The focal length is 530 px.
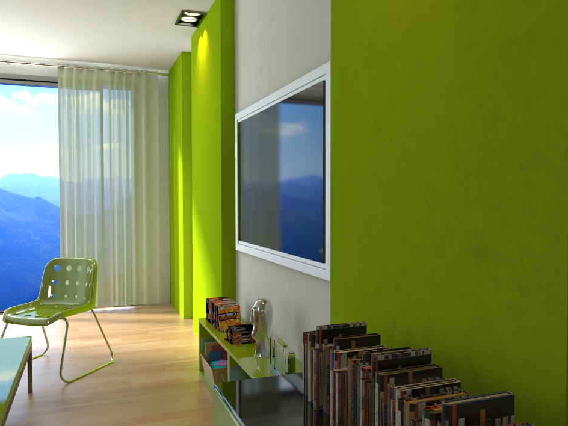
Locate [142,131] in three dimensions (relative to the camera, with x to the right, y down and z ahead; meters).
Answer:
(-1.55, -0.89, 5.87)

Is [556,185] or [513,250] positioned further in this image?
[513,250]

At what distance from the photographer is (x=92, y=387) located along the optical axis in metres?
3.39

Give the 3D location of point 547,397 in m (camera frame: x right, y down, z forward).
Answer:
(0.55, 0.39, 1.11)

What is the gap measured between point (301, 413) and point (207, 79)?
10.4ft

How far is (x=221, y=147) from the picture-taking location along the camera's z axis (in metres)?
3.76

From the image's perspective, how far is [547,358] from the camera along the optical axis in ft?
3.63

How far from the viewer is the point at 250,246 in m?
3.39

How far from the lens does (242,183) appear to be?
3509 millimetres

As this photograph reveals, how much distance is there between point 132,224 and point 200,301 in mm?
1788

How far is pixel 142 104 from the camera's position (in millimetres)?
5863

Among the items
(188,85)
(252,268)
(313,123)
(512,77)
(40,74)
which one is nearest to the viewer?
(512,77)

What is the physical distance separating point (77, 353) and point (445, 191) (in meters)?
3.58

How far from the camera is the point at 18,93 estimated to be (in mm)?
11114

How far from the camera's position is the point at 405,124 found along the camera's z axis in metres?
1.59

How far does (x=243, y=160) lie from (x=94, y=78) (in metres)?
3.00

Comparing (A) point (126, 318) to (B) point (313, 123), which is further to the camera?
(A) point (126, 318)

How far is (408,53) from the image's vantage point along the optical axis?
5.16 feet

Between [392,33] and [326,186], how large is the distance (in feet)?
2.58

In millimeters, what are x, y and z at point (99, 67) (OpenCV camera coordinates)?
(-1956, -1548, 5692)

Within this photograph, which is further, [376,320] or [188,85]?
[188,85]

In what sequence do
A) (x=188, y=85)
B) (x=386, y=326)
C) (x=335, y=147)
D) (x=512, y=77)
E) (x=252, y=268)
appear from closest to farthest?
(x=512, y=77), (x=386, y=326), (x=335, y=147), (x=252, y=268), (x=188, y=85)

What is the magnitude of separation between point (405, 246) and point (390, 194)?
0.60ft
